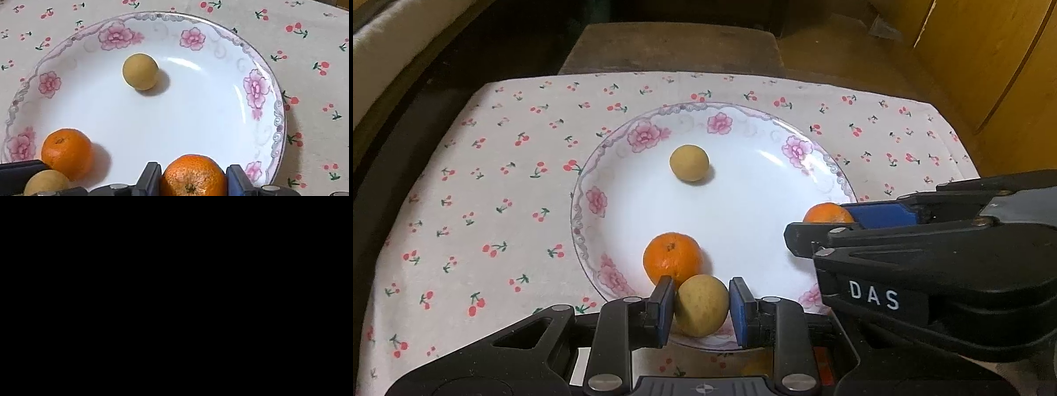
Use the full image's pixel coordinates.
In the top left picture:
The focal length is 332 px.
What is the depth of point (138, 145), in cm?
22.1
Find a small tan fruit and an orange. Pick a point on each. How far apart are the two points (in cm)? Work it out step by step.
Small tan fruit: pixel (139, 71), depth ≈ 23.1 cm
Orange: pixel (66, 152), depth ≈ 18.9 cm
Gap across the image ≈ 6.5 cm
Depth gap = 23.1 - 18.9 = 4.2 cm
Total distance = √(gap across the image² + depth gap²) = √(6.5² + 4.2²) = 7.7 cm
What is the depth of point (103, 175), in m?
0.209
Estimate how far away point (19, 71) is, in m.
0.277
